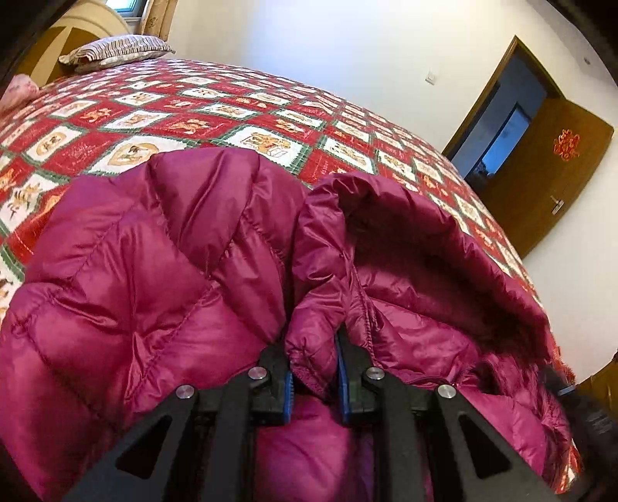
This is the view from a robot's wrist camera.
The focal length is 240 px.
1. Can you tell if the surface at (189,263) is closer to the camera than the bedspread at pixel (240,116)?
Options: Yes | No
Yes
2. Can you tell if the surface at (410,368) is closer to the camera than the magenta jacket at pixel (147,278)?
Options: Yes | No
No
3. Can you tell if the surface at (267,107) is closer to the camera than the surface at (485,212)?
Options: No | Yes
Yes
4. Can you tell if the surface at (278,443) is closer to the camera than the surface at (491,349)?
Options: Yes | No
Yes
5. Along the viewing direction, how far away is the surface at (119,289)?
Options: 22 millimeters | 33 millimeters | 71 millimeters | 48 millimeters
71 millimeters
